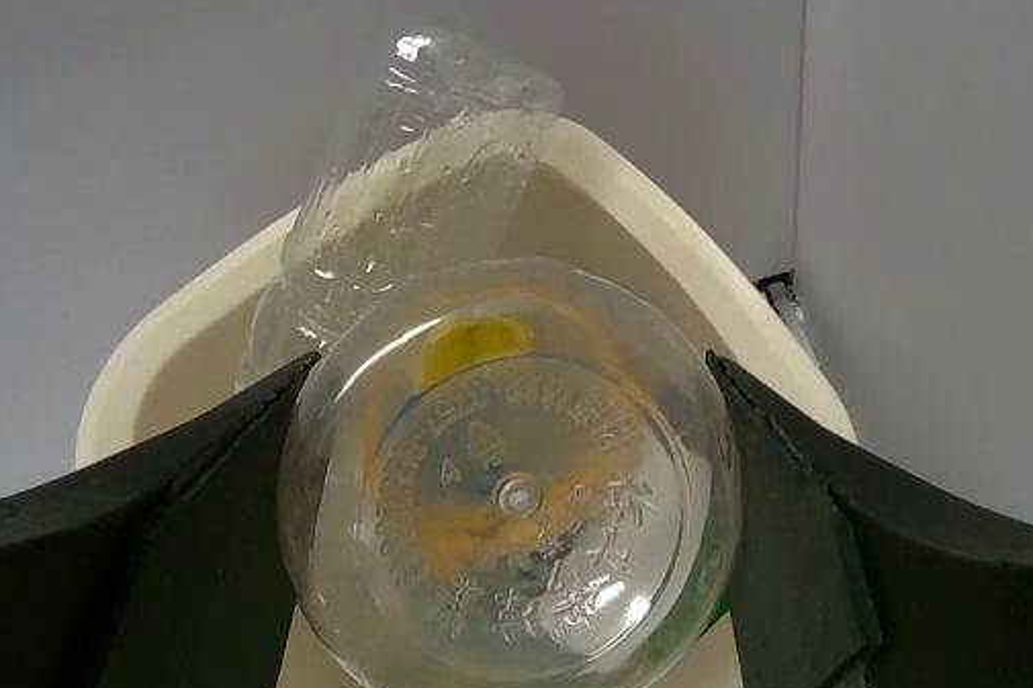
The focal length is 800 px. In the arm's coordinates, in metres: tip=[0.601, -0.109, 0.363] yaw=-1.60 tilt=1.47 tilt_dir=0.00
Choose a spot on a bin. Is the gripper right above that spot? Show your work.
Bin: pixel (596, 213)
Going straight down, the gripper lands at: (518, 375)
Offset right in the image ≈ 0.001 m
Offset up in the image ≈ 0.096 m
Image right, in the arm's axes = (cos(yaw), sin(yaw)) = (cos(-1.60), sin(-1.60)) = (-0.029, -1.000)
Image up, in the arm's axes = (-sin(yaw), cos(yaw)) = (1.000, -0.029)
Move = offset right × image right + offset up × image up = 0.001 × (-0.029, -1.000) + 0.096 × (1.000, -0.029) = (0.096, -0.004) m
New position = tip + move = (0.601, -0.109) + (0.096, -0.004) = (0.697, -0.113) m
Length of the move = √(0.096² + (-0.004)²) = 0.096 m
Lined up (within 0.02 m)? 0.096 ≥ 0.02, so no
